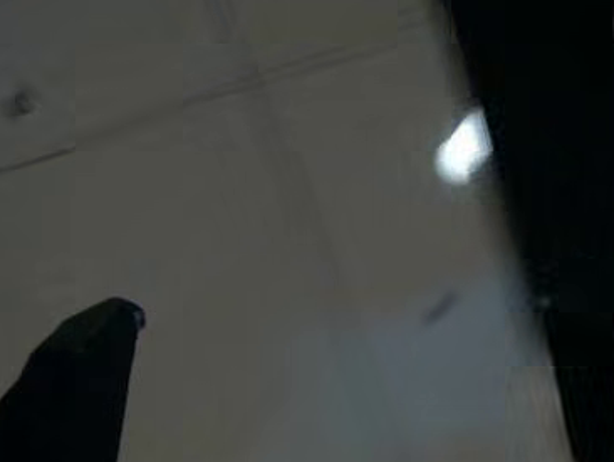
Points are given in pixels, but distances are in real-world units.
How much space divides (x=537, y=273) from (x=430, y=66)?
206 millimetres

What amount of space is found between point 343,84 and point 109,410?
52.2 cm

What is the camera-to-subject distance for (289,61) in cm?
59.7

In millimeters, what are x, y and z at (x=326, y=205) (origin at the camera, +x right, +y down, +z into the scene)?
(18, -24, 646)

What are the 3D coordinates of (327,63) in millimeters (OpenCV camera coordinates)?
(18, -144, 586)

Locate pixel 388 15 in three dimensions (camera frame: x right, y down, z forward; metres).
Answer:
(0.066, -0.174, 0.555)

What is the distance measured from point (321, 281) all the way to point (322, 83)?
0.201 meters

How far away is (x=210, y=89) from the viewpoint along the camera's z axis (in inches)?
24.86

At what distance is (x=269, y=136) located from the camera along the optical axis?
0.633 m

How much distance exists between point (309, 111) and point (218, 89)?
8.9 centimetres

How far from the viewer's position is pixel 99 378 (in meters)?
0.090

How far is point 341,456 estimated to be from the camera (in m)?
0.777

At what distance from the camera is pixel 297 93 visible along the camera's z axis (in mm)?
606

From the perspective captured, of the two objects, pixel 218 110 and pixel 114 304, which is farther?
pixel 218 110

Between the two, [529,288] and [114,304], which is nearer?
[114,304]

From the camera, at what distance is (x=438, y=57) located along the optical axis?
0.557 m

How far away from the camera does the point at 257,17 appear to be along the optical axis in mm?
589

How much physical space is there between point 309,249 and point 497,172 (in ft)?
0.643

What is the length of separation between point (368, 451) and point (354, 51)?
1.446 feet

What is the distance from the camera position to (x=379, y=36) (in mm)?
563
